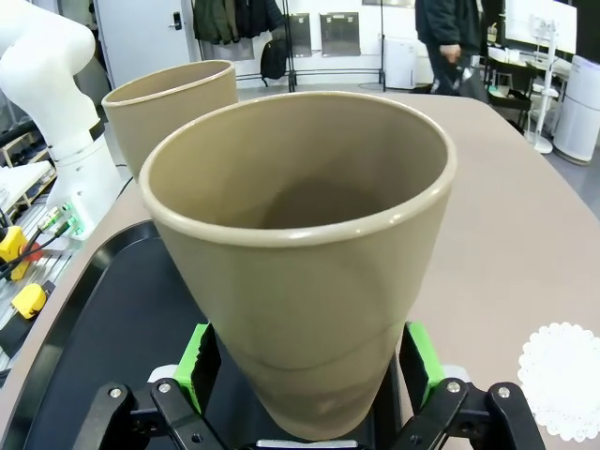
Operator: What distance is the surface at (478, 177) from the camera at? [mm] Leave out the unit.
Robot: 361
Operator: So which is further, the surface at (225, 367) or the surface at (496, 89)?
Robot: surface at (496, 89)
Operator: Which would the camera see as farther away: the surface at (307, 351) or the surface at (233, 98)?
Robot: surface at (233, 98)
